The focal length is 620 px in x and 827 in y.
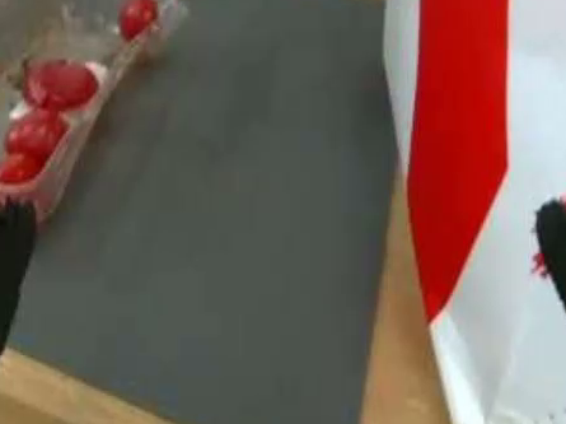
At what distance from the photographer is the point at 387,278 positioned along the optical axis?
0.31 m

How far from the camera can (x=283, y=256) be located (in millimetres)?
299

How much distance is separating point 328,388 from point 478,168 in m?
0.09

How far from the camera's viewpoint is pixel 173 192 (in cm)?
31.0

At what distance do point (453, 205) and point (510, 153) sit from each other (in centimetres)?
3.2

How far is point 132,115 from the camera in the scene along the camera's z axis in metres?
0.35

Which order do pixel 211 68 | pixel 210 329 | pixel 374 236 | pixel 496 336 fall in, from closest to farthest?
pixel 496 336, pixel 210 329, pixel 374 236, pixel 211 68

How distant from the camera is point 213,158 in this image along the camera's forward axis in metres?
0.34

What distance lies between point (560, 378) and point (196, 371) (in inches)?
5.14

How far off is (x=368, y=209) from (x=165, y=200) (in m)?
0.11

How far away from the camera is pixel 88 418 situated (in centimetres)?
22.1

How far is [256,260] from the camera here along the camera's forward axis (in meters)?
0.29

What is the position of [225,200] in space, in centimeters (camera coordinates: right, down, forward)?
(-3.0, -0.4, 31.6)

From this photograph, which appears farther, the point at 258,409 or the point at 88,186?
the point at 88,186

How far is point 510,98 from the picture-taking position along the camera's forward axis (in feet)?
0.66

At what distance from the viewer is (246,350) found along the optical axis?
0.26m

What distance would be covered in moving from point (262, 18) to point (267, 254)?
0.695ft

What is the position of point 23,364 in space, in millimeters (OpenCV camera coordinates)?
(-99, 43, 228)

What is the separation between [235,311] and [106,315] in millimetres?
55

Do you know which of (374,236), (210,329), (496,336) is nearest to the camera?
(496,336)

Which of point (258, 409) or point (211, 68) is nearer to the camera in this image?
point (258, 409)

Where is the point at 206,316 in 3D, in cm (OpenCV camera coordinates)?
(-3.3, 3.4, 26.3)

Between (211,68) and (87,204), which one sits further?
(211,68)
